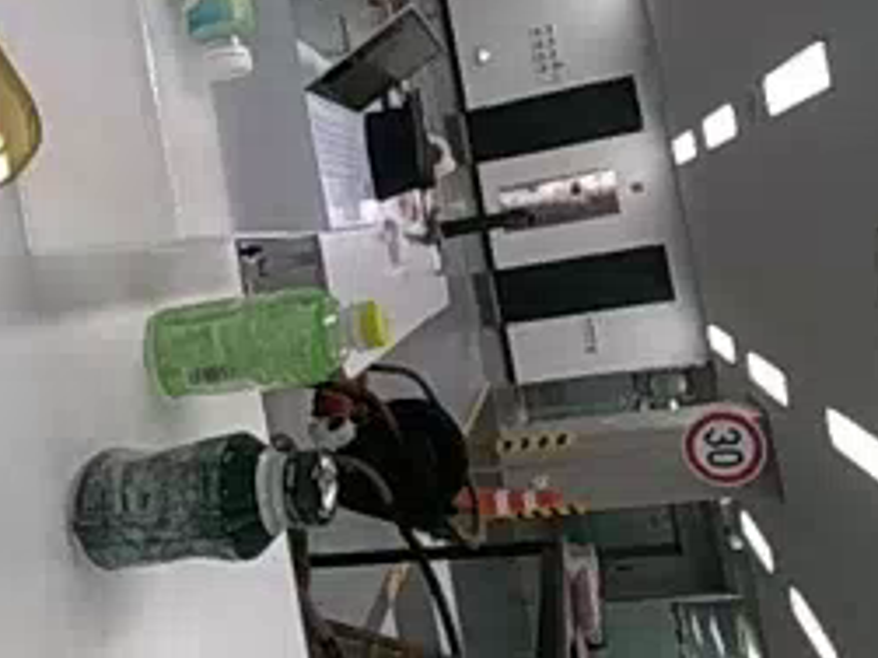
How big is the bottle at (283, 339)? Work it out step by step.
Actual span ≈ 15.7 cm
Edges: (147, 351), (387, 331)
Span in pixels = sqrt((387 - 147)^2 + (351 - 331)^2) = 241 px
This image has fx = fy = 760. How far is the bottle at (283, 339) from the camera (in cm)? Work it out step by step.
Distance = focal length * actual span / span in pixels = 760 * 15.7 / 241 = 49.5 cm
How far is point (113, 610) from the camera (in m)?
0.418
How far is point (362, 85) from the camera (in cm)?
147.2
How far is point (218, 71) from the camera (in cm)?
62.2
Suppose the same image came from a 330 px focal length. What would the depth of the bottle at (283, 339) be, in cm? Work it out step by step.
Distance = focal length * actual span / span in pixels = 330 * 15.7 / 241 = 21.5 cm
